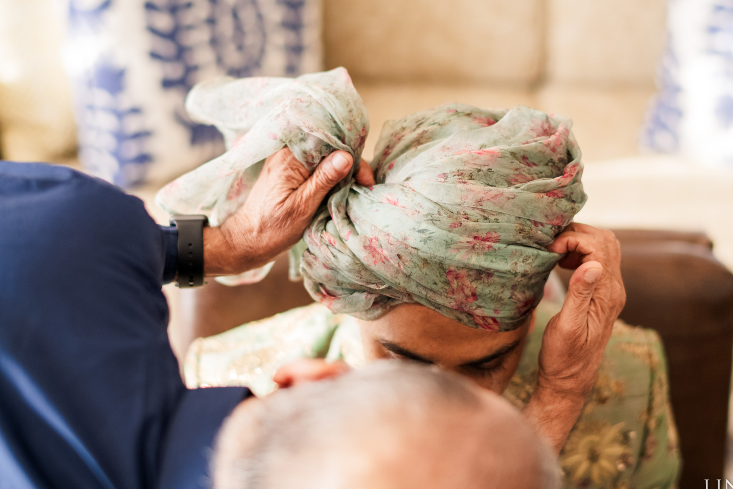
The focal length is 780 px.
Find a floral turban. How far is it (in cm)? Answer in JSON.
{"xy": [417, 204], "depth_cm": 61.3}
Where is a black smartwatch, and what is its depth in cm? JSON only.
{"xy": [190, 249], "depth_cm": 70.7}
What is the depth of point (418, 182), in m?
0.622
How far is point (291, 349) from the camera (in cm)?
86.0
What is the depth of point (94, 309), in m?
0.554
